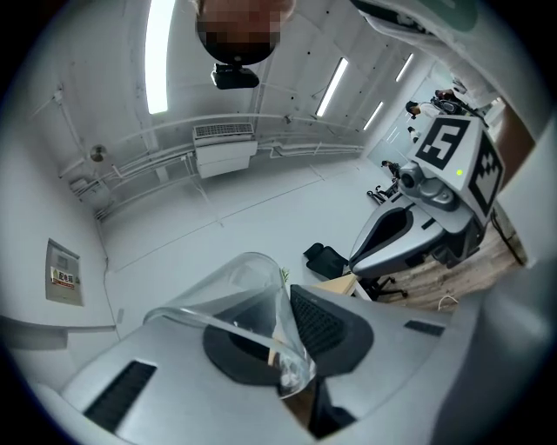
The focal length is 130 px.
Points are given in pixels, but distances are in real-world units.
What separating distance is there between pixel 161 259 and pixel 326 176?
3.45 m

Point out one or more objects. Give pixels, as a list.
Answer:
- clear plastic cup [228, 295]

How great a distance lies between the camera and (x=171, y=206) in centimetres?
149.9

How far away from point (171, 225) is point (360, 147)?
609.5cm

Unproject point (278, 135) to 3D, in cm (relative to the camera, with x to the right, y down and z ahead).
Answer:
(-3.7, -166.8, 227.8)

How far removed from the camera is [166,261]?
1.18m

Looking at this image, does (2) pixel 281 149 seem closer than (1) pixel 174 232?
No

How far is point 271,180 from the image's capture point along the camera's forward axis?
234.2 cm

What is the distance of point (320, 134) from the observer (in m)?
3.46

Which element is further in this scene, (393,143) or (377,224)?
(393,143)

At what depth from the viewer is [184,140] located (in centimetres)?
149.5

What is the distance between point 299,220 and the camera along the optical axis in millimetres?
2065

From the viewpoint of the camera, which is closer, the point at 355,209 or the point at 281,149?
the point at 281,149

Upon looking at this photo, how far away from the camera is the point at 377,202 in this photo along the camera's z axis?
327.6 centimetres

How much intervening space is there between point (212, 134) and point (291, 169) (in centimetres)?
174.8

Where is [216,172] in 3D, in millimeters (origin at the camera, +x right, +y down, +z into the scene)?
(-945, -724, 1776)

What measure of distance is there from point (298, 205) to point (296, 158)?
1510mm

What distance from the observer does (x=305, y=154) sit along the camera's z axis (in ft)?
8.74
